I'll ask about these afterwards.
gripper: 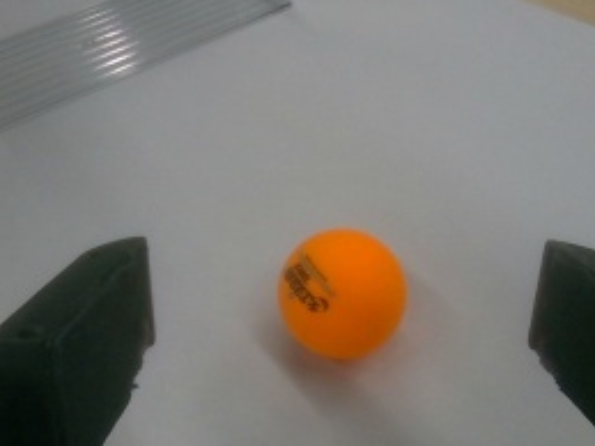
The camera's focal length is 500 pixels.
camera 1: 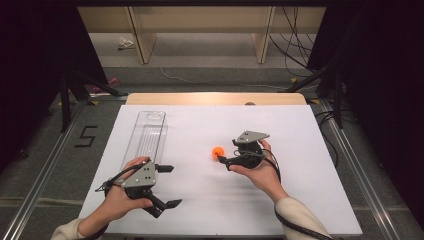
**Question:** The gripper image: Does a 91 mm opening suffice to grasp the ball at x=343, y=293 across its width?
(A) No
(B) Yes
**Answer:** B

